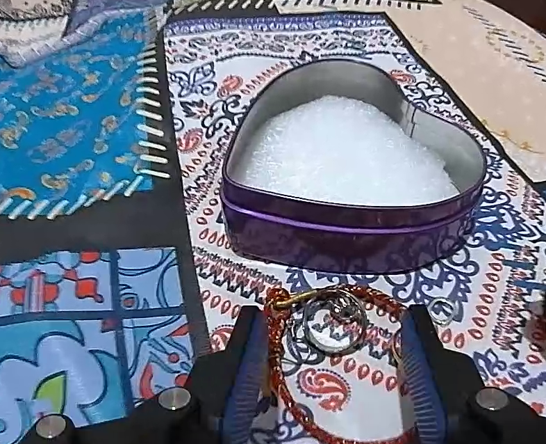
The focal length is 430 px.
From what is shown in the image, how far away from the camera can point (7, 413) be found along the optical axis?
123 mm

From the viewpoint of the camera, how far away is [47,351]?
0.136 m

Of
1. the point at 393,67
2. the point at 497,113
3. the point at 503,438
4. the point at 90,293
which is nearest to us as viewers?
the point at 503,438

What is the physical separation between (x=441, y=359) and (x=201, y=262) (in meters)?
0.109

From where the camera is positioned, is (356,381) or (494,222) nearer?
(356,381)

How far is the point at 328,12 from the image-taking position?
29.3cm

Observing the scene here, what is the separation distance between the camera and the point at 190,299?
0.537 feet

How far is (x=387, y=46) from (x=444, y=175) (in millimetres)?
150

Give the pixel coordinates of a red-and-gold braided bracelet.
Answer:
(323,424)

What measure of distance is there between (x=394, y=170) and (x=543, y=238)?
7.5 cm

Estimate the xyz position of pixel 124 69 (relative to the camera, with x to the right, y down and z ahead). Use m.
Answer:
(-0.099, -0.097, 0.255)

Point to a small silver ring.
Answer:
(444,312)

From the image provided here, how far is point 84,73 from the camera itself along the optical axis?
0.882 ft

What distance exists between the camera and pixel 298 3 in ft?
0.979

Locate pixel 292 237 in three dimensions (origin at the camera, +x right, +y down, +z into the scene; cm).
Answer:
(0.6, 0.5, 14.6)

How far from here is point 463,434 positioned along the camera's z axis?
0.222 feet

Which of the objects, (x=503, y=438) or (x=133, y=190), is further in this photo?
(x=133, y=190)

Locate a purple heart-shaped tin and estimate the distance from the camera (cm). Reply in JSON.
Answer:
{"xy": [347, 225], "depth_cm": 13.8}

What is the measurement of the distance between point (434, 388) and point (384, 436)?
0.166ft

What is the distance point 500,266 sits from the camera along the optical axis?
15.2 centimetres
